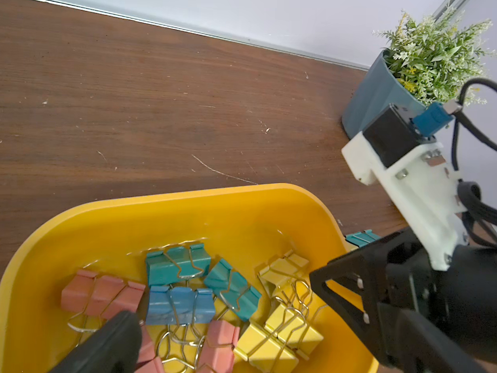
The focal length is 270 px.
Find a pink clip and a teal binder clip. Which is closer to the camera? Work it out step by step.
Pink clip: at (130, 295), depth ≈ 20.7 cm
Teal binder clip: at (175, 264), depth ≈ 23.1 cm
Compare the depths: 20.7 < 23.1
Answer: pink clip
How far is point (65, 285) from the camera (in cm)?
20.1
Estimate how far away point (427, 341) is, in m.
0.075
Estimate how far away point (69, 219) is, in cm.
17.0
